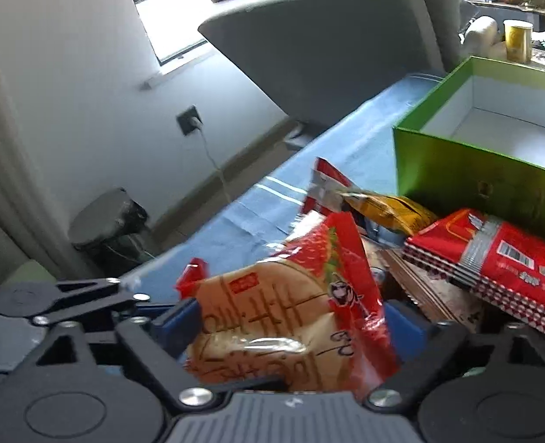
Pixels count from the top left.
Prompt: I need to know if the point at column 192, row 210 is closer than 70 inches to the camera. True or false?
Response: True

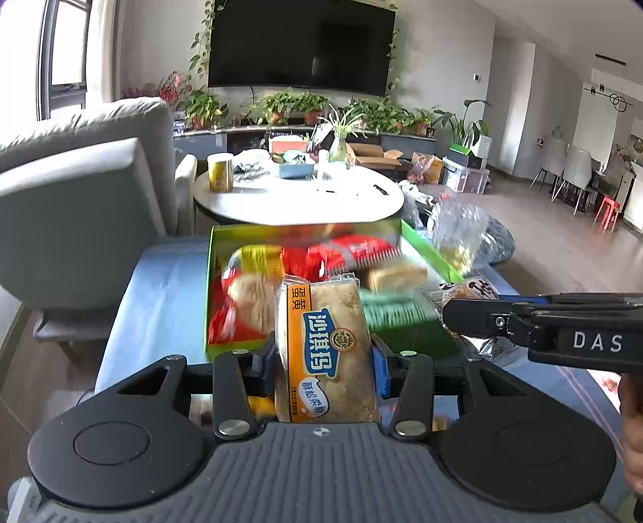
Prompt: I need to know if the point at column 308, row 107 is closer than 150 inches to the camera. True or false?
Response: True

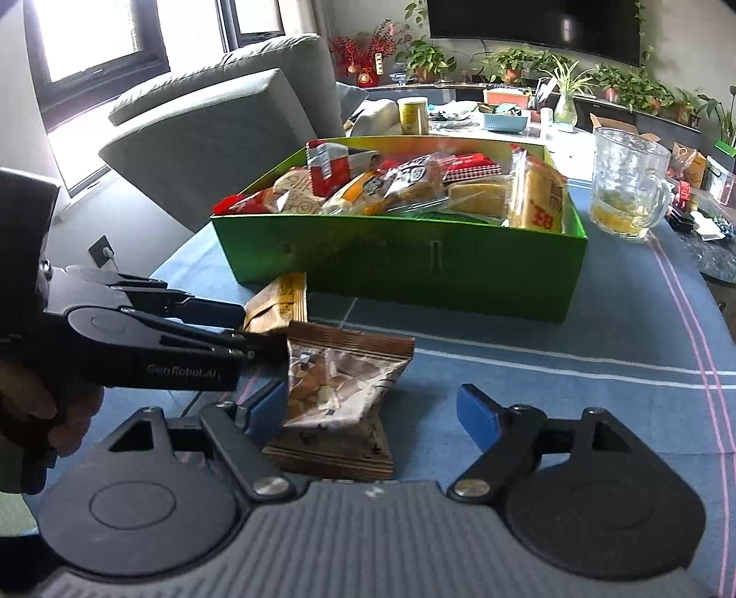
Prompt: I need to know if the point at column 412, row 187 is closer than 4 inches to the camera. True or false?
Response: False

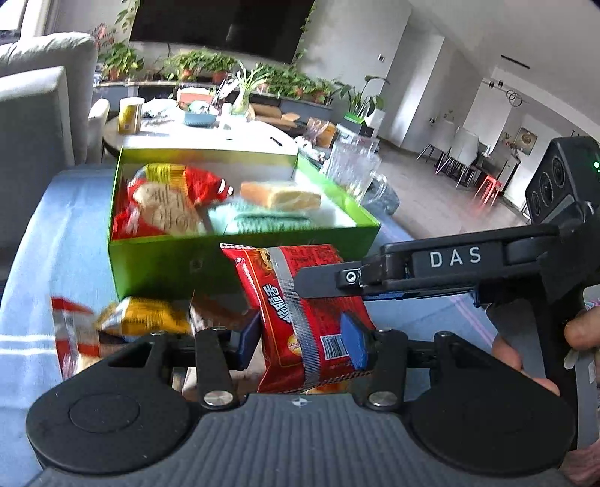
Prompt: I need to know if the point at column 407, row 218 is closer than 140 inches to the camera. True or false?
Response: True

